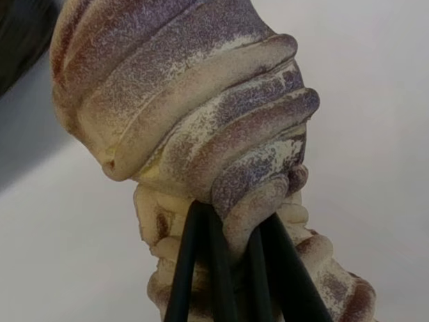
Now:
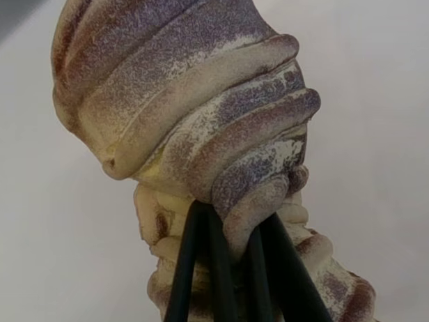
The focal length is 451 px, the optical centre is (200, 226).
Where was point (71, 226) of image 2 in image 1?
out of view
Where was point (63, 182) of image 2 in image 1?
out of view
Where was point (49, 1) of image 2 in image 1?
out of view
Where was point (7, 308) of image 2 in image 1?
out of view
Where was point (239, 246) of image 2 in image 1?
on the gripper
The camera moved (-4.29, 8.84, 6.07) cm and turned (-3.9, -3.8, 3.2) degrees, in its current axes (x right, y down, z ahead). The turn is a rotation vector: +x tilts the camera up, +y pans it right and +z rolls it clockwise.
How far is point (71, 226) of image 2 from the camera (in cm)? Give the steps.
Same point in image 1: out of view, so can't triangulate
Estimated depth ≈ 25.1 cm
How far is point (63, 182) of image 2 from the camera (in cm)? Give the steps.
Same point in image 1: out of view, so can't triangulate
Estimated depth ≈ 24.6 cm
